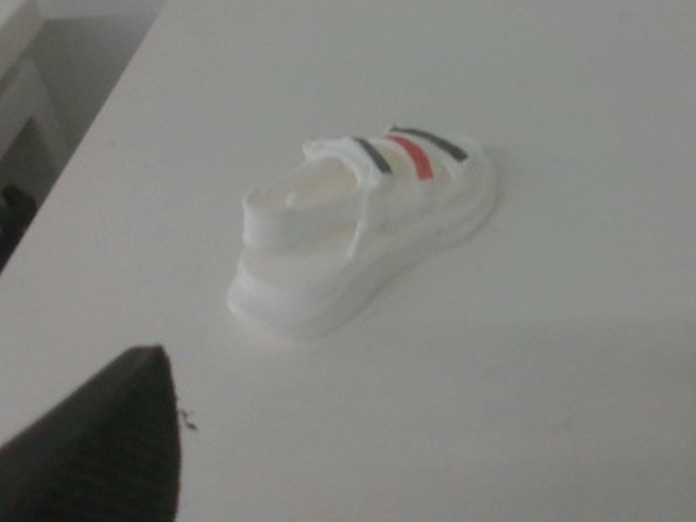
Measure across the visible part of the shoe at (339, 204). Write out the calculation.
Real size ≈ 6.1 cm
Edges: (303, 150), (391, 279)
Apparent size = √((391 − 303)² + (279 − 150)²) = 156 px
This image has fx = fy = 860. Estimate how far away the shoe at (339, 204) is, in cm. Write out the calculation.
Depth = focal length × real size / apparent size = 860 × 6.1 / 156 = 33.6 cm
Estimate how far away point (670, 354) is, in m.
0.297
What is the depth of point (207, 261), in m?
0.360
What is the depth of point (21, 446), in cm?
8.9
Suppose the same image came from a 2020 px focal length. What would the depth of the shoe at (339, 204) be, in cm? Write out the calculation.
Depth = focal length × real size / apparent size = 2020 × 6.1 / 156 = 79.0 cm
